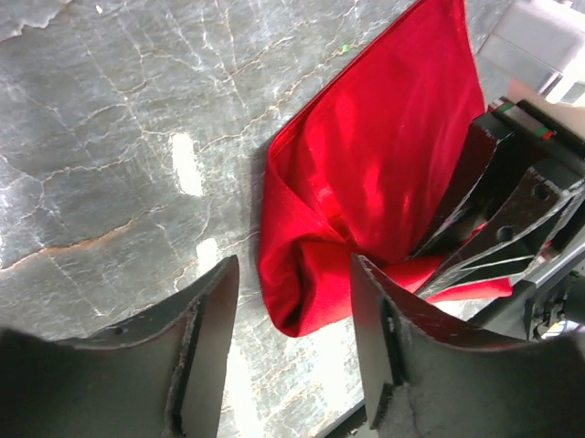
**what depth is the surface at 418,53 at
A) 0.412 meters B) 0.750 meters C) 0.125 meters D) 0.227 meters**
D)

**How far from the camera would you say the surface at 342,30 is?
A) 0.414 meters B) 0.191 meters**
B)

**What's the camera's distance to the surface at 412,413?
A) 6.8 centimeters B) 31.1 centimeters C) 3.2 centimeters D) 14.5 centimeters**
A)

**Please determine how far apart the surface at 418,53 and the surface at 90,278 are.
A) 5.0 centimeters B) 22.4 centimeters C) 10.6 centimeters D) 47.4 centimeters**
B)

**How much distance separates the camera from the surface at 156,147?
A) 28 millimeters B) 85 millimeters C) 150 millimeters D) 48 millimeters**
C)

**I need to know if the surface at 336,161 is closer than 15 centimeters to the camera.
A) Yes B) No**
B)

